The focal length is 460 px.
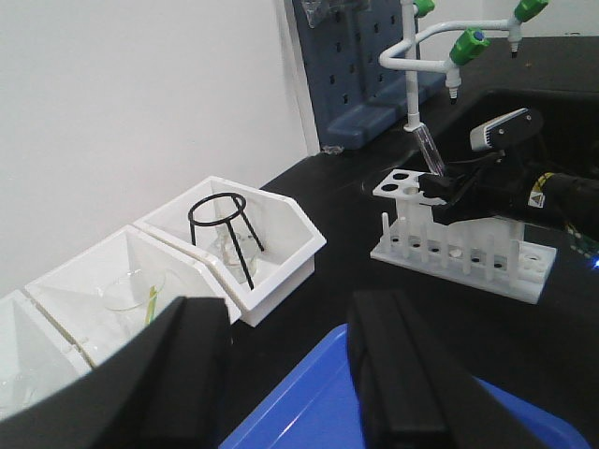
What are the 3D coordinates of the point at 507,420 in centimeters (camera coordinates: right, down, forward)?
(3.7, 3.7, 8.0)

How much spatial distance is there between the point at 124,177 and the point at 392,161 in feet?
1.65

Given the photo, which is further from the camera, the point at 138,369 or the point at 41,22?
the point at 41,22

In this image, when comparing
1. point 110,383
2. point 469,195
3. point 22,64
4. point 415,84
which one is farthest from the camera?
point 415,84

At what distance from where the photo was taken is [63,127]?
642mm

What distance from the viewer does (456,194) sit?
0.51m

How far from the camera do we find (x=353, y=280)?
64.6 centimetres

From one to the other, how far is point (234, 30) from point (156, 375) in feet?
2.61

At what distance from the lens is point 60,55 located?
62.0 centimetres

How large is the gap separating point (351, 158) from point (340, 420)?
0.59 meters

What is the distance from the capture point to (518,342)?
0.51m

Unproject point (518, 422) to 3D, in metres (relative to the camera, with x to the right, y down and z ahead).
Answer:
(0.039, 0.037, 0.079)

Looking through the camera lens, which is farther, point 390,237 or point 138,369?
point 390,237

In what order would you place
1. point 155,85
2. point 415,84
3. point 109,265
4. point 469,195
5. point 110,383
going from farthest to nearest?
point 415,84 > point 155,85 > point 109,265 > point 469,195 > point 110,383

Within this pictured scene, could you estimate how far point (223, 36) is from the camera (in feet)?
2.61

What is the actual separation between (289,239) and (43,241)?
34.9cm

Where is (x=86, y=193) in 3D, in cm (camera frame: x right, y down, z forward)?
(-30.4, -1.8, 68.6)

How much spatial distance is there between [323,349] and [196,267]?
17.7cm

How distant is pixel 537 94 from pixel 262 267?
0.76 metres

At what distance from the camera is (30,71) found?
59.8cm

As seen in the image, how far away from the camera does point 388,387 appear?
90mm

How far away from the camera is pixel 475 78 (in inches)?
46.87

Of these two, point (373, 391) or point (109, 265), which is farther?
point (109, 265)
